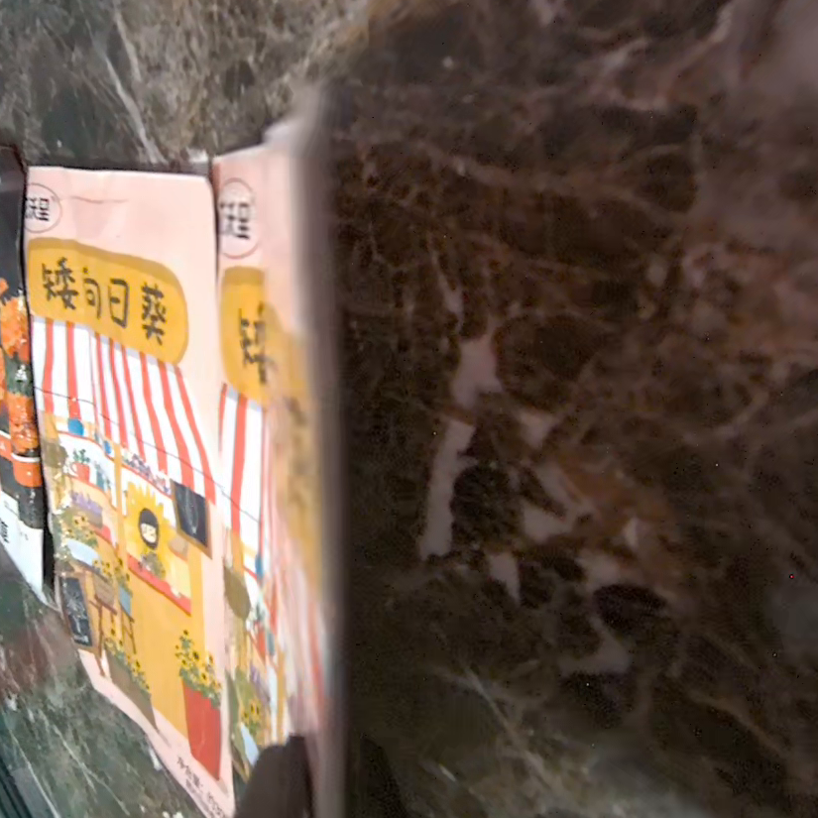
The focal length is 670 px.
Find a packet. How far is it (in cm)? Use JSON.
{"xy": [118, 233], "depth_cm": 17.3}
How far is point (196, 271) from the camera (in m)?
0.147
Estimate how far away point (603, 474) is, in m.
0.087
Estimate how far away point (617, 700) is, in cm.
9.2
